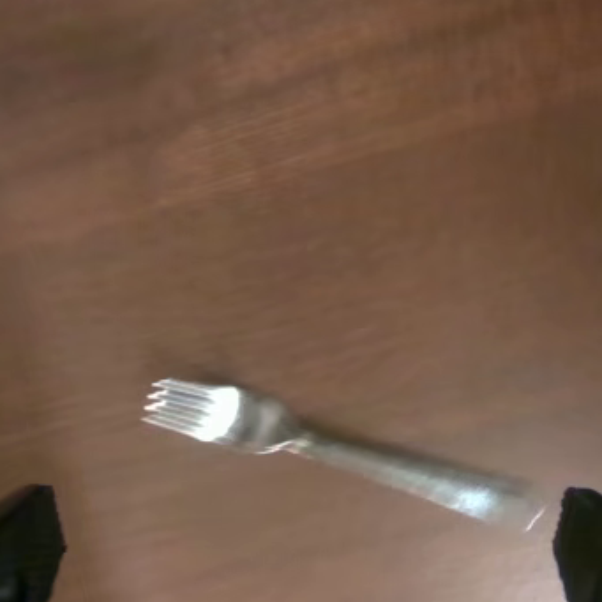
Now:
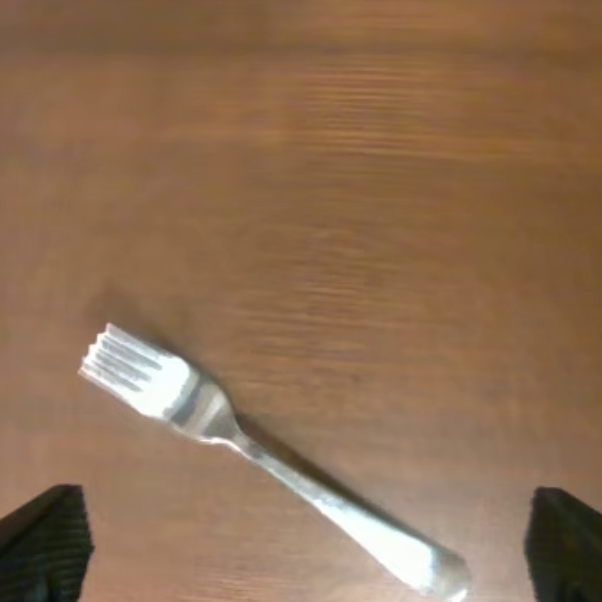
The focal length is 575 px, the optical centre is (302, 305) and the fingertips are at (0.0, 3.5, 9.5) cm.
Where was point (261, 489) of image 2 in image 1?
[328, 478]
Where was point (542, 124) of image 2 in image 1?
[475, 88]
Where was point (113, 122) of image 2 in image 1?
[114, 208]
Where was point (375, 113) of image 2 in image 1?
[325, 130]
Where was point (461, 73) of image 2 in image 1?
[386, 72]
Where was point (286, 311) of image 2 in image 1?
[303, 320]
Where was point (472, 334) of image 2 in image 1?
[472, 288]
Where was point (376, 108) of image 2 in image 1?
[325, 126]
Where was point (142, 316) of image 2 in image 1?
[184, 361]
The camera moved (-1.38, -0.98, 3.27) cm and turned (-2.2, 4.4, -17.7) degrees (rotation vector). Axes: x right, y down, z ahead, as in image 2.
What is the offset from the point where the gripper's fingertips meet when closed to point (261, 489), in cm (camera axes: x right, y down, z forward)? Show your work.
Same point in image 1: (328, 478)
Lens distortion: small
With the camera's turn undone = (328, 478) rotated by (2.2, -4.4, 17.7) degrees = (234, 448)
Shift in y = 448 - 489 = -41 px
Pixels from centre = 448 - 305 = 143 px
Depth = (focal length * move down - pixels from centre * move ahead) / shift = (575 * (-0.98) - 143 * 3.27) / (-41) = (-563.5 - 467.61) / (-41) = -1031.11 / (-41) = 25.1 cm
Right of the camera = (x - centre x) * depth / focal length = (261 - 302) * 25.1 / 575 = -1.8 cm
Down from the camera = (y - centre y) * depth / focal length = (489 - 305) * 25.1 / 575 = 8.0 cm
From the fingertips = (right, down, depth) - fingertips = (-1.8, 8.0, 25.1) - (0.0, 3.5, 9.5) = (-1.8, 4.5, 15.6) cm
Between the fingers? no
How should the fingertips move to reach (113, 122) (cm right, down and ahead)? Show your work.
Same point in image 1: (114, 208)
Lens distortion: small
With the camera's turn undone = (114, 208) rotated by (2.2, -4.4, 17.7) degrees = (106, 121)
Shift in x = 106 - 113 = -7 px, too small to triangulate
Estimated depth ≈ 25.3 cm
Right of the camera = (x - centre x) * depth / focal length = (113 - 302) * 25.3 / 575 = -8.3 cm
Down from the camera = (y - centre y) * depth / focal length = (122 - 305) * 25.3 / 575 = -8.1 cm
From the fingertips = (right, down, depth) - fingertips = (-8.3, -8.1, 25.3) - (0.0, 3.5, 9.5) = (-8.3, -11.6, 15.8) cm
Between the fingers? no
